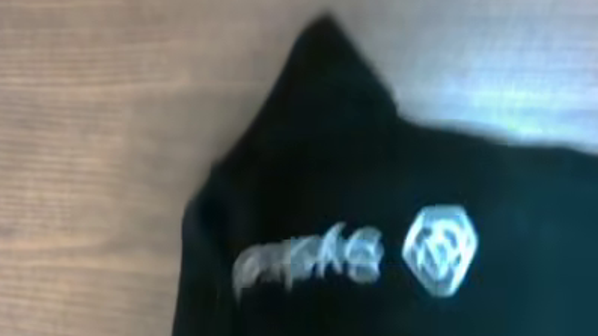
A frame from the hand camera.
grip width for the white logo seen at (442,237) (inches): 1.0
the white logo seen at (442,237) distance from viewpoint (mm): 167
